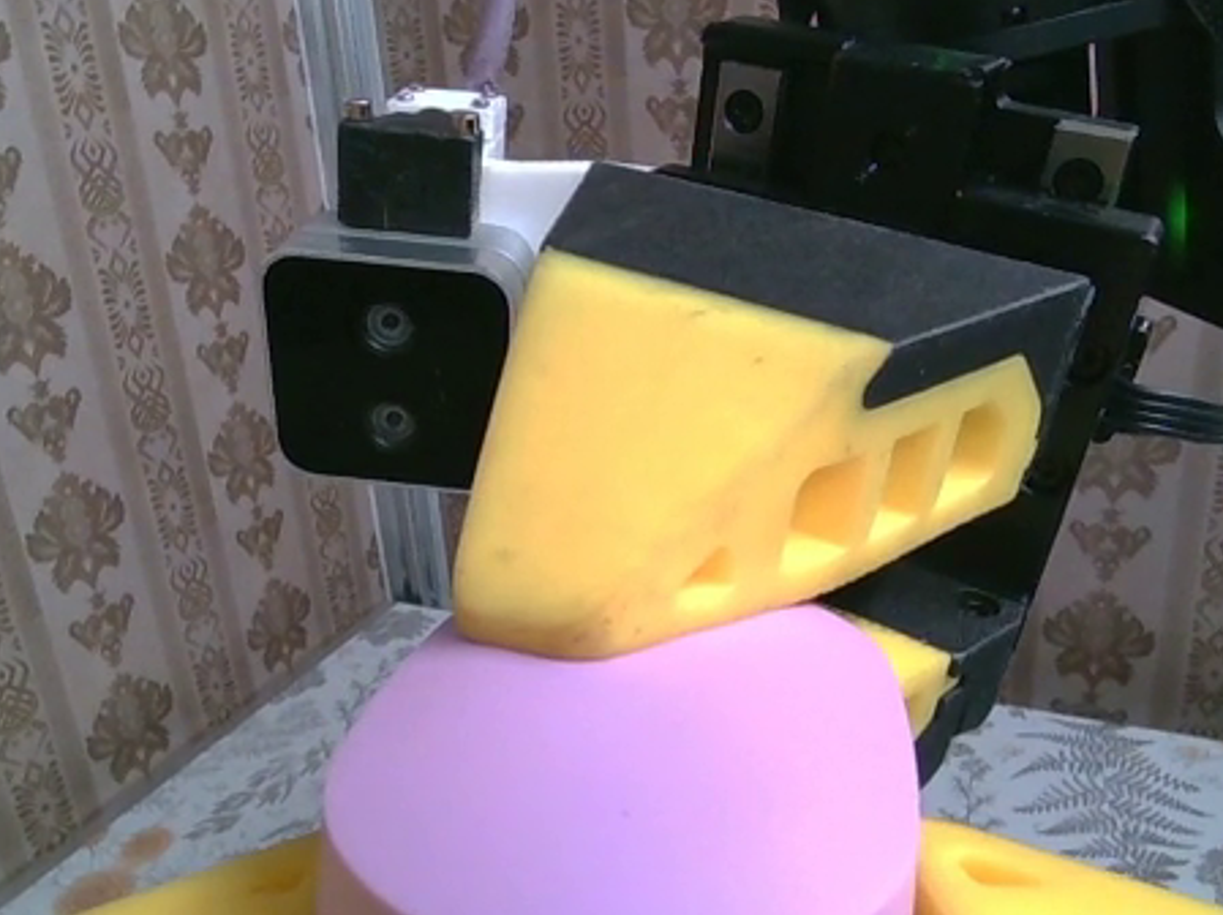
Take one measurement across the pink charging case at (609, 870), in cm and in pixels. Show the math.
True span ≈ 3.8 cm
Endpoints: (322, 870), (916, 870)
Span in the image = 916 − 322 = 594 px
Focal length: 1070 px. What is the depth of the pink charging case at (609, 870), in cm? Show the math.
Distance from the camera = focal length × true span ÷ span in the image = 1070 × 3.8 ÷ 594 = 6.8 cm
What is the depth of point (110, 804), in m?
0.661
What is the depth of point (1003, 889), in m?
0.077
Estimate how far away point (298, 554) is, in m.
0.811
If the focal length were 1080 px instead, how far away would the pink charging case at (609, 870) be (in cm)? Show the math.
Distance from the camera = focal length × true span ÷ span in the image = 1080 × 3.8 ÷ 594 = 6.9 cm
